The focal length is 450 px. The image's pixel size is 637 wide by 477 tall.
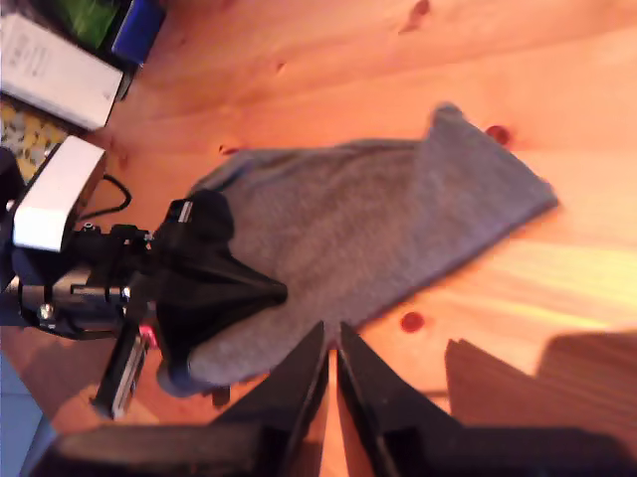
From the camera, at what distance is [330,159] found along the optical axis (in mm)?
336

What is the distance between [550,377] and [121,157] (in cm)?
60.8

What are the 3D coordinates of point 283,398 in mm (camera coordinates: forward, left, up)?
(86, 8, -31)

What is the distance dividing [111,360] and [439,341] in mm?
190

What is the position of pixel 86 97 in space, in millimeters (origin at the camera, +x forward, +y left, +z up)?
(694, 363, 215)

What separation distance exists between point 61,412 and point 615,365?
541 millimetres

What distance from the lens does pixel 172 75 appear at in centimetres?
61.4

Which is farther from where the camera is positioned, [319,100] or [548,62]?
[319,100]

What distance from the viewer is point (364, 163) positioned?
0.313m

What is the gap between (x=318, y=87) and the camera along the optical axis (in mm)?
384

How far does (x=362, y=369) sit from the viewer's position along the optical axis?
9.9 centimetres

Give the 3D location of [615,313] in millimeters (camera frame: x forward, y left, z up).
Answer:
(191, -122, -32)

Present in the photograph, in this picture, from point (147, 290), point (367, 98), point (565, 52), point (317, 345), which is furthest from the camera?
point (367, 98)

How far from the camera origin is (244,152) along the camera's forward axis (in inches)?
16.32

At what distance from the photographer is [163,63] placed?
64.9 centimetres

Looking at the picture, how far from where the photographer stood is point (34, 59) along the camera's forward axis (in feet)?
2.112

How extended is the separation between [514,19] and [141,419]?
0.418 m

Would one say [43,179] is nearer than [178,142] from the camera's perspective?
Yes

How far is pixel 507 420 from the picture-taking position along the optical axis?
206mm

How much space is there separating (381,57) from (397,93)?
4.4 cm

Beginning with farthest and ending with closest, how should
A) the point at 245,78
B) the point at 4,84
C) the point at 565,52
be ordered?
the point at 4,84, the point at 245,78, the point at 565,52

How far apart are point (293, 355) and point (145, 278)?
0.684 feet

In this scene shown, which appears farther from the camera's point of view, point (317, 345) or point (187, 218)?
point (187, 218)
